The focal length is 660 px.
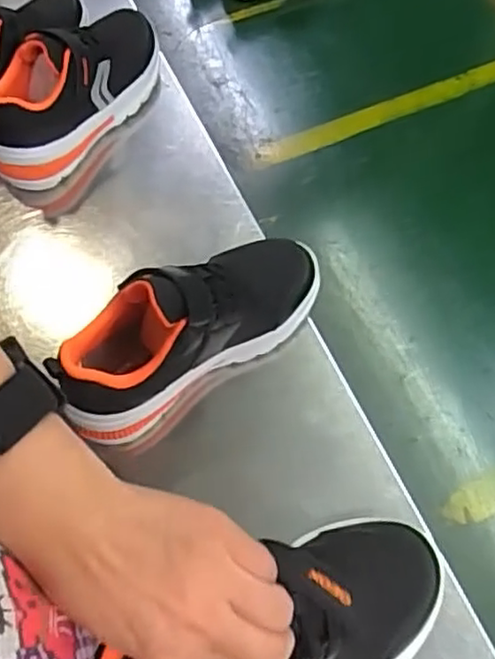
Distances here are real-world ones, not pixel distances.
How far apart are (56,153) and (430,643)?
17.99 inches

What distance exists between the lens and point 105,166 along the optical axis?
614mm

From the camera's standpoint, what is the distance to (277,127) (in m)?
0.651

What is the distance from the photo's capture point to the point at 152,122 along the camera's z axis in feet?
2.030

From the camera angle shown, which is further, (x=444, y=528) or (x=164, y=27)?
(x=164, y=27)

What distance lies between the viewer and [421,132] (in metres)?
0.644

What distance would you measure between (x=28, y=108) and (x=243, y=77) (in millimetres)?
253

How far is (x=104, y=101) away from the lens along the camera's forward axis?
22.71 inches

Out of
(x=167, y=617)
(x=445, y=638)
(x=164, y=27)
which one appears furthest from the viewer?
(x=164, y=27)

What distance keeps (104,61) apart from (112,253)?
0.564 feet

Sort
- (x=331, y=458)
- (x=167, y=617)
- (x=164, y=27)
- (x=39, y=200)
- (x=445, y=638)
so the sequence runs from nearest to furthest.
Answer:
(x=167, y=617)
(x=445, y=638)
(x=331, y=458)
(x=39, y=200)
(x=164, y=27)

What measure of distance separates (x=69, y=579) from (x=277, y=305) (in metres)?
0.246

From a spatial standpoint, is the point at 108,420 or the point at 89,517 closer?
the point at 89,517

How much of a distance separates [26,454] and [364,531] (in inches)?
8.66

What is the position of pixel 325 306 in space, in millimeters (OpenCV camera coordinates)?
(64, -21, 556)

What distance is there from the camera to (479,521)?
1.603 feet

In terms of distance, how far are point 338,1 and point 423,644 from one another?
0.660m

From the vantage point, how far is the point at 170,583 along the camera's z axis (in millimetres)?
297

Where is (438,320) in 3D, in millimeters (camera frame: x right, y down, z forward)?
(170, -10, 603)

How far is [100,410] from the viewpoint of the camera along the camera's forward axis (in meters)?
0.441

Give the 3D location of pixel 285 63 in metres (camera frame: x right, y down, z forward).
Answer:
(0.040, -0.286, 0.688)

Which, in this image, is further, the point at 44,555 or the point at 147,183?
the point at 147,183

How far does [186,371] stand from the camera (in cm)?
46.6
